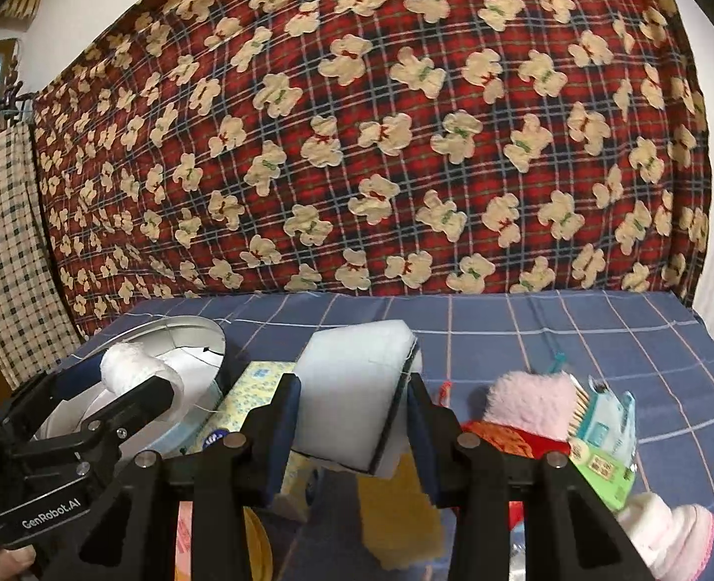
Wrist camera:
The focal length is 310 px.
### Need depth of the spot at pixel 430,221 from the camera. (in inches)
about 17 inches

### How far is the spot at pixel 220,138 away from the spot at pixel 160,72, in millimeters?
about 244 millimeters

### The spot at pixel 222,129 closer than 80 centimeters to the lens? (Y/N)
Y

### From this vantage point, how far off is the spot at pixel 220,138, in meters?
about 0.40 meters

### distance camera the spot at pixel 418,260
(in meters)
about 0.45 meters

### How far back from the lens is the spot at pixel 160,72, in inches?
about 15 inches

